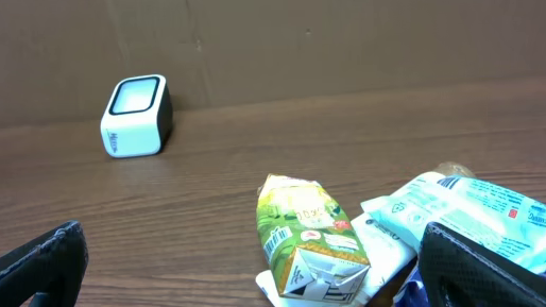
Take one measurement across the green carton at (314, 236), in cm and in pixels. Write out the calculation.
Physical span ≈ 7.1 cm
Edge pixels: (264, 254), (350, 224)
Apparent span = √((350 − 264)² + (254 − 224)²) = 91 px
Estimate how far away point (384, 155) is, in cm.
43.4
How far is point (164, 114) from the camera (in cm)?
54.9
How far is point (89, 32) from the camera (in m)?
0.629
